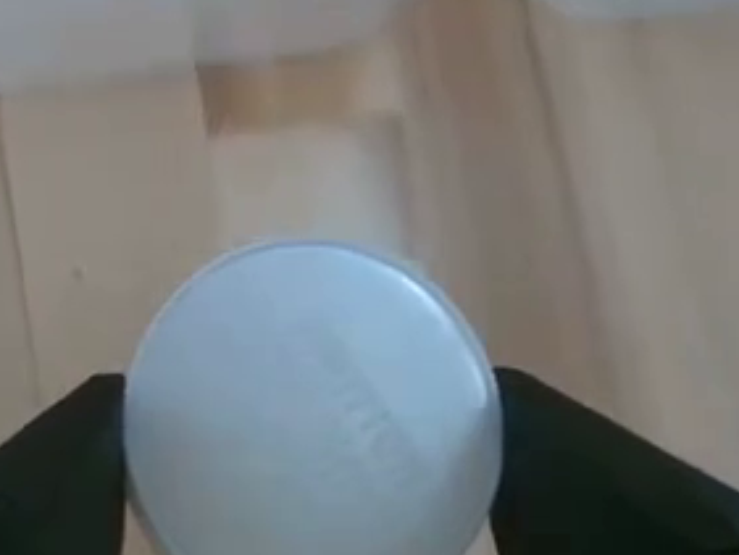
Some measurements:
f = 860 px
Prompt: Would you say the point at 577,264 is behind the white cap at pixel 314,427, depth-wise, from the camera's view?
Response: yes

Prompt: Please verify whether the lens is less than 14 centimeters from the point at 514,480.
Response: yes

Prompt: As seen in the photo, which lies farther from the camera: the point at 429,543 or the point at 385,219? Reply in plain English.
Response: Checking the point at 429,543 against the point at 385,219, the farther from the camera turns out to be the point at 385,219.

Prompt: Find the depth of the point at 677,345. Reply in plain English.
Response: Measured from the camera, the point at 677,345 is 20.3 centimeters away.

